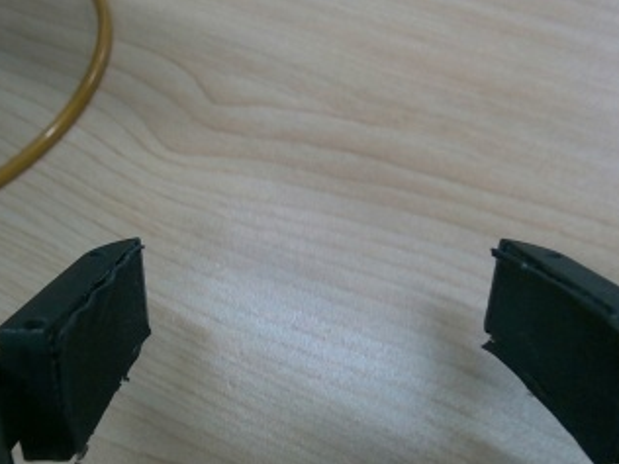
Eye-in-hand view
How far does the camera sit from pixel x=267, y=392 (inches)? Around 4.4 inches.
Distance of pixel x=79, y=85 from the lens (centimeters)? It's about 15.5 centimeters away.
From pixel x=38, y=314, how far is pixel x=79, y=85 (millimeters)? roughly 125 millimeters
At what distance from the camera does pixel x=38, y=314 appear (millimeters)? Roughly 61 millimeters.
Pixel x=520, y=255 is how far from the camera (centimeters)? About 8.6 centimeters from the camera.
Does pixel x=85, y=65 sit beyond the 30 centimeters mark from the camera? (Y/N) N
